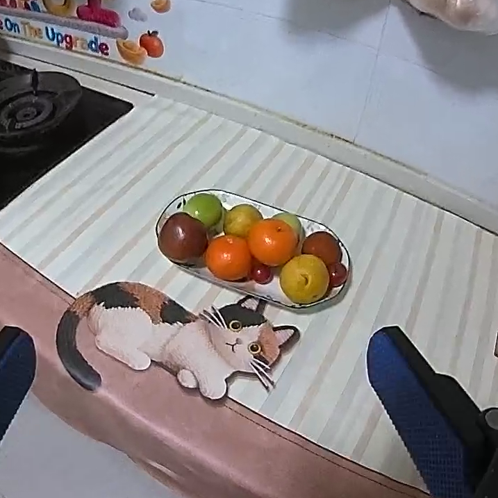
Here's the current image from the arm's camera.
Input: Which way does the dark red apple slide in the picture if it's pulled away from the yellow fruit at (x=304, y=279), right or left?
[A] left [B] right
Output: [A] left
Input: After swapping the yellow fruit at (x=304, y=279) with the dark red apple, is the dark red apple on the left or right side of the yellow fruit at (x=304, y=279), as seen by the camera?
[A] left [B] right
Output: [B] right
